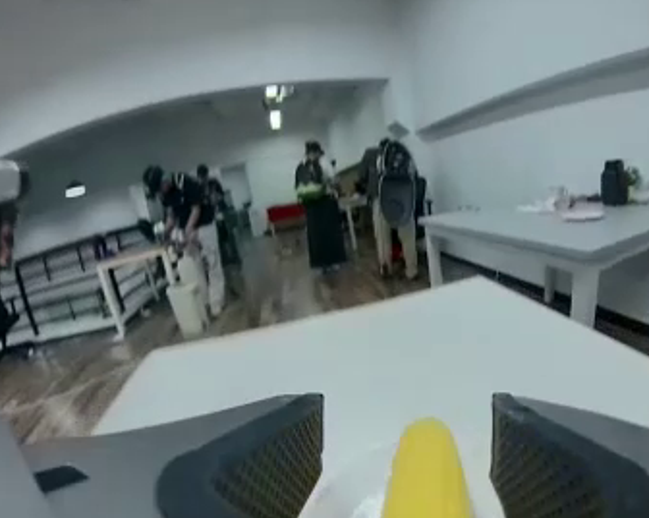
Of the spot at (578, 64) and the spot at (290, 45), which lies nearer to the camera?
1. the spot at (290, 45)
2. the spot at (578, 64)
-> 2
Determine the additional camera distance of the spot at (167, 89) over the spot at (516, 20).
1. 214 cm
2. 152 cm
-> 2
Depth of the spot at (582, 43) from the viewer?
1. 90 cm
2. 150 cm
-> 1
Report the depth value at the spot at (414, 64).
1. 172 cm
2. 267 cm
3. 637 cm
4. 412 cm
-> 2
